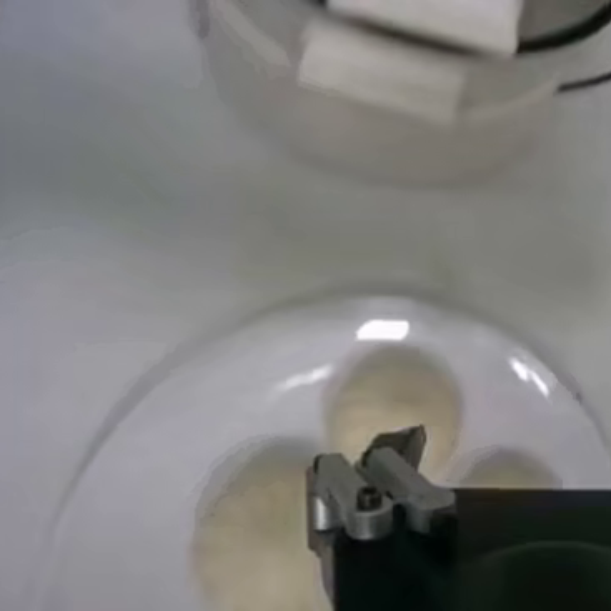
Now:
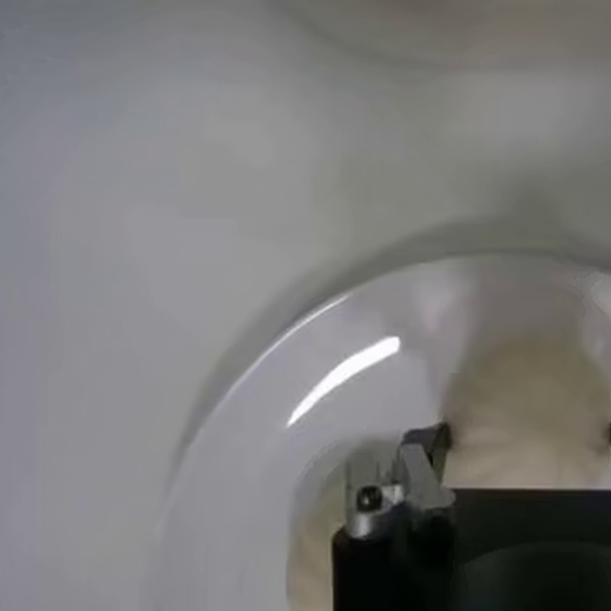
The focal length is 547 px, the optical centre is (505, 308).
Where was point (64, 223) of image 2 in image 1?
[74, 173]
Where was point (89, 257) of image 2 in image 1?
[91, 201]
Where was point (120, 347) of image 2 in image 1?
[104, 277]
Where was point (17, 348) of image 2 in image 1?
[4, 266]
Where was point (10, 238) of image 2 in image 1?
[21, 177]
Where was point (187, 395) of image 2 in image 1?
[158, 324]
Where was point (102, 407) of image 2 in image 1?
[75, 325]
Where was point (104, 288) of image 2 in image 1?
[99, 228]
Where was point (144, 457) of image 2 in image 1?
[106, 372]
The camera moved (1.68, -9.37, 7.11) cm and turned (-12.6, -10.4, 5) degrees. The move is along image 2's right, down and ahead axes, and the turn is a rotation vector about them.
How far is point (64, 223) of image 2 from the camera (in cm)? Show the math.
Match in image 1: (74, 173)
Lens distortion: too large to triangulate
Depth by eye ≈ 27.9 cm
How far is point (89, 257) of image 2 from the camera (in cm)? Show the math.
Match in image 1: (91, 201)
Lens distortion: small
With the camera's turn undone = (91, 201) rotated by (12.6, 10.4, -5) degrees = (199, 120)
Disparity in y = 120 - 257 = -137 px
Pixels from centre = 120 - 308 = -188 px
Depth = (focal length · move down - pixels from centre · move ahead) / disparity = (547 · (-9.37) - (-188) · 7.11) / (-137) = (-5125.39 - (-1336.68)) / (-137) = -3788.71 / (-137) = 27.7 cm
